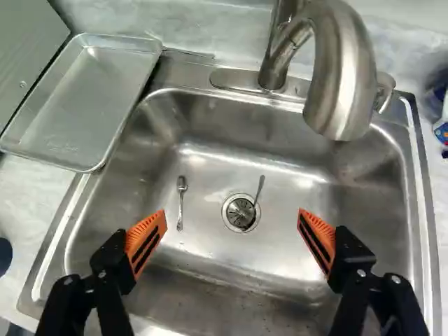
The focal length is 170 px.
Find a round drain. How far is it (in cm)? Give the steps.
Pixel: (240, 218)
Opposite edges: (241, 193), (241, 232)
Apparent size = 232 − 193 = 39 px
Actual size ≈ 10.9 cm
Distance from the camera = focal length × actual size / apparent size = 170 × 10.9 / 39 = 47.5 cm
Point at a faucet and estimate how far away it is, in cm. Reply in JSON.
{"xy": [338, 110], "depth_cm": 12.0}
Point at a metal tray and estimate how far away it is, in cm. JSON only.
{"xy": [67, 126], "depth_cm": 32.0}
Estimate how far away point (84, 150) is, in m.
0.301
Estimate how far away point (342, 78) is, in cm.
11.5
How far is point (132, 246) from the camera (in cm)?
12.4
